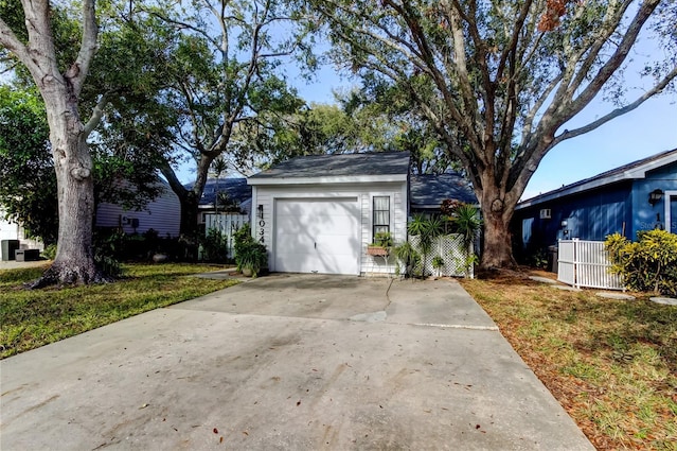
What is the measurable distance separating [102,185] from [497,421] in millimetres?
13650

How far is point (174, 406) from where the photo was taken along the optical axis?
236cm

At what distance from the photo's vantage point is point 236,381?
2.75 m

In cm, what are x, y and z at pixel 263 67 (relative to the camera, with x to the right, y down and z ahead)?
(-340, -714, 1448)

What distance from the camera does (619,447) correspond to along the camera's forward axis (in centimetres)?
198

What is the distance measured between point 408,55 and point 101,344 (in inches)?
399

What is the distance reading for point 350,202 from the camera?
8.81 m

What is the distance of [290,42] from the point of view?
13.7 meters

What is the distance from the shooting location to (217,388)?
2.62 meters

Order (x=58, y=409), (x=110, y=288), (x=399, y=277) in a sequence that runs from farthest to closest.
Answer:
(x=399, y=277) → (x=110, y=288) → (x=58, y=409)

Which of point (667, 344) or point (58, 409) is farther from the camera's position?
point (667, 344)

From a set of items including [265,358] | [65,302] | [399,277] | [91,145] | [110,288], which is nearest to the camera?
[265,358]

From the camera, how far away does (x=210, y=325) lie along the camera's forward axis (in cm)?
432

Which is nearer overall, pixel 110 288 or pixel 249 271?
pixel 110 288

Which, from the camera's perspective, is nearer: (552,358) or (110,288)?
(552,358)

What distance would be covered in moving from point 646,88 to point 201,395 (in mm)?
13324

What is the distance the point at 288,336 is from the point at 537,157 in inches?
347

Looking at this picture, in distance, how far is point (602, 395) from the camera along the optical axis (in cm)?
257

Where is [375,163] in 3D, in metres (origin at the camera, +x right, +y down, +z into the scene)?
(1.12, -1.85, 9.64)

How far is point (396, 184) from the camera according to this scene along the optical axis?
833 cm

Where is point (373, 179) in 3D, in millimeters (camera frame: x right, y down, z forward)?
(903, -1177, 8262)

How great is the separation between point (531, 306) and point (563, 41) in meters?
9.17

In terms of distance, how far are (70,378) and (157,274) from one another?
255 inches
